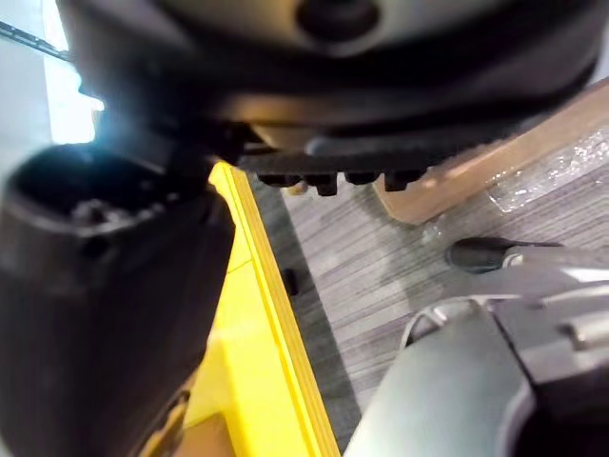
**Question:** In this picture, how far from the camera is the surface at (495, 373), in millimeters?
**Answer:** 87 mm

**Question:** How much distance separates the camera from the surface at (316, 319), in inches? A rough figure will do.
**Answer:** 30 in

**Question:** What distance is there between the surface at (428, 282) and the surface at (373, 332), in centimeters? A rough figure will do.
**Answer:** 17 cm

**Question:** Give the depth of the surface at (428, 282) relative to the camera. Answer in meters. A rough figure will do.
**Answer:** 0.62 m

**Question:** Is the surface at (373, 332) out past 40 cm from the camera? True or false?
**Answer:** true

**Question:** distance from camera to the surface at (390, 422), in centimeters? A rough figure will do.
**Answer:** 10 cm

